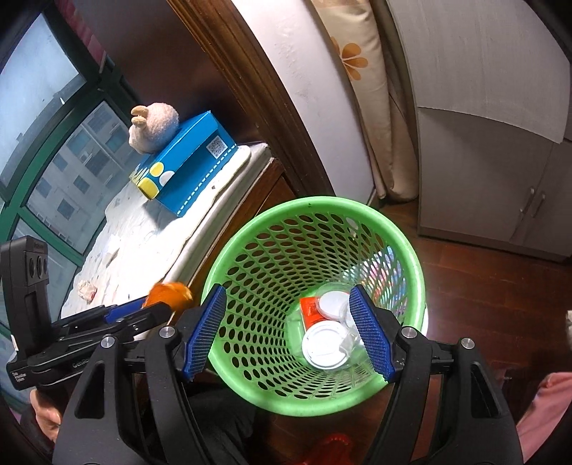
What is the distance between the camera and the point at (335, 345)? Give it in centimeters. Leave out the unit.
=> 34.6
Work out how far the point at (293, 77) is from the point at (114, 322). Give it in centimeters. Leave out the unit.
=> 46.5
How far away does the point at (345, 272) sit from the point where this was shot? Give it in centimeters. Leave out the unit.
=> 41.1
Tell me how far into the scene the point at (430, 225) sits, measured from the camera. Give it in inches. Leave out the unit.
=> 24.6
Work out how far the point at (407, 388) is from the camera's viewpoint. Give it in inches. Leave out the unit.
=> 1.8
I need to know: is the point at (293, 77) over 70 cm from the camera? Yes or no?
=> no
